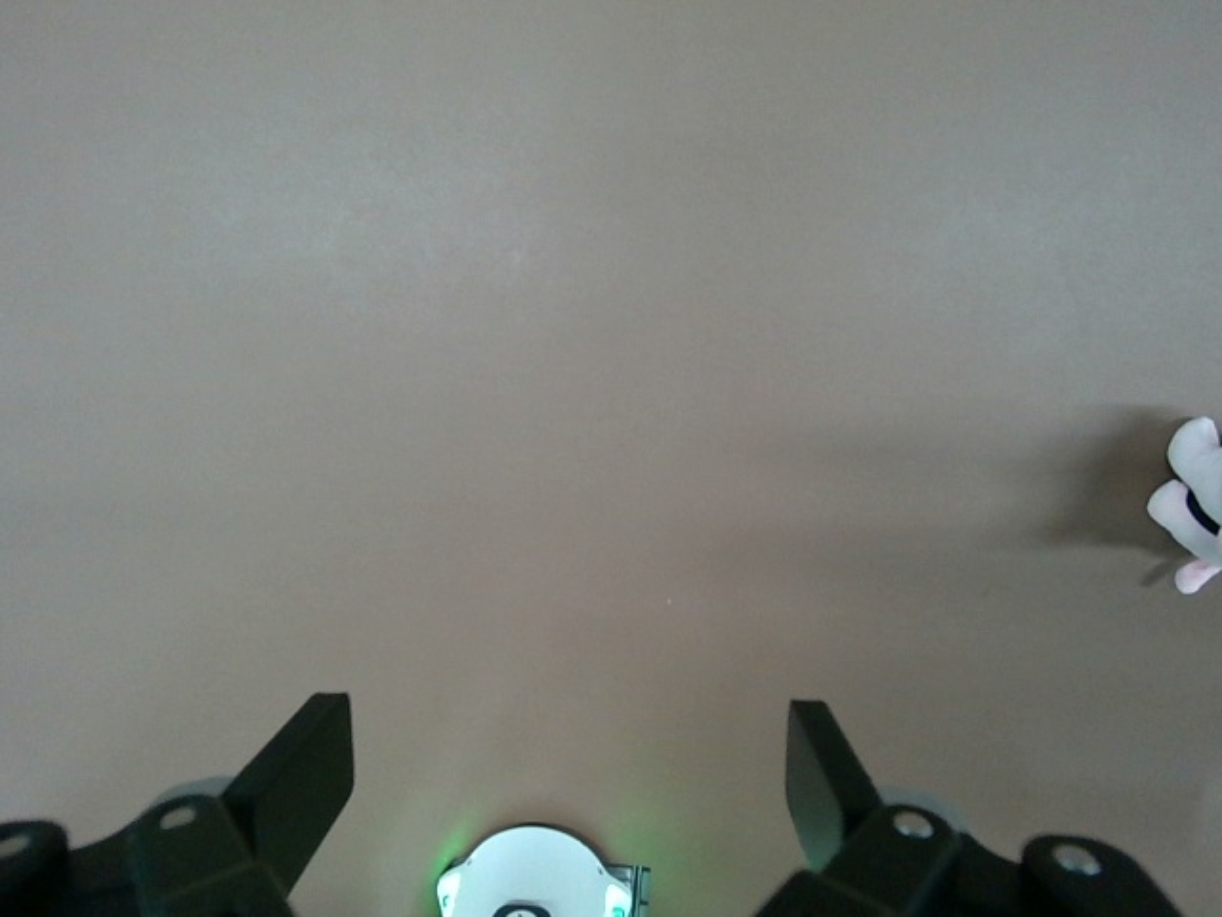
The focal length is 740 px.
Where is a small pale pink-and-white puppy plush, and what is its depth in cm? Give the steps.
Location: (1186, 505)
Edges: (1184, 425), (1184, 593)
Apparent span = 593 − 425 = 168 px
True span ≈ 13.2 cm
Depth = focal length × true span ÷ apparent span = 740 × 13.2 ÷ 168 = 58.1 cm
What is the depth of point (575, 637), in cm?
63.9
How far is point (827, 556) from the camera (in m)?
0.614
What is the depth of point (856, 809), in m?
0.113
